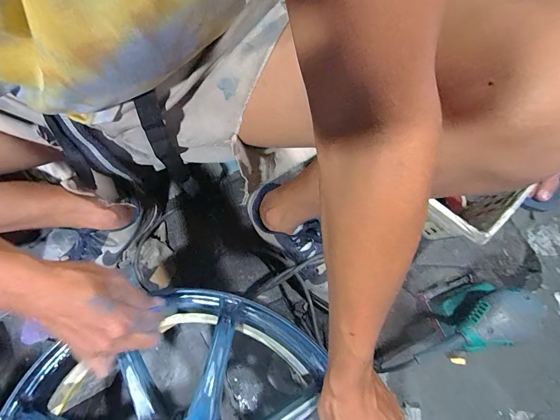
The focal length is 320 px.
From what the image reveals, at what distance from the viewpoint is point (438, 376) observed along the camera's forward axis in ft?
1.808

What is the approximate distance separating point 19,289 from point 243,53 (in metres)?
0.296

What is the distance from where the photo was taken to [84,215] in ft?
1.564

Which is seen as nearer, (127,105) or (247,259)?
(127,105)

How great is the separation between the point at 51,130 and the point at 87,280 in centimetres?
19.5

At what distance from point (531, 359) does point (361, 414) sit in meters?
0.425

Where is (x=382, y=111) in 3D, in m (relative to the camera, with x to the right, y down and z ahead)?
(0.050, -0.049, 0.166)

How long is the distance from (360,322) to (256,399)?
1.156 feet

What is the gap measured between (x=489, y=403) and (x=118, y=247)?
0.657 m

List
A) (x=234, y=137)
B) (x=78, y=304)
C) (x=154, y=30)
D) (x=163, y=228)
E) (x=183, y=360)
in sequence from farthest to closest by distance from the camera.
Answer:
(x=163, y=228) > (x=183, y=360) > (x=234, y=137) > (x=78, y=304) > (x=154, y=30)

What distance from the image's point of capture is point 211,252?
0.595 m

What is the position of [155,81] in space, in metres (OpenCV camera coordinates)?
(-0.113, -0.116, 0.277)

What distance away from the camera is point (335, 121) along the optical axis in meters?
0.188

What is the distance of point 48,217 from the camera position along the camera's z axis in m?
0.437

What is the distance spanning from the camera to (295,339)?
0.370 m

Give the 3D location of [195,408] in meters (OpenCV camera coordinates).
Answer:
(-0.095, 0.221, 0.346)

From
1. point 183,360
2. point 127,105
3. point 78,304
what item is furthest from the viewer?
point 183,360

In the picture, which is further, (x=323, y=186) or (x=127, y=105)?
(x=127, y=105)

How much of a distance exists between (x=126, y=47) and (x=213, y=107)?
0.145m

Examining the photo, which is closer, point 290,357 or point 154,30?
point 154,30

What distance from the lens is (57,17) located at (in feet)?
0.574

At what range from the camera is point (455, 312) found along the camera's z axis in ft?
1.748

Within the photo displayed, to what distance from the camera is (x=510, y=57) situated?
0.578ft
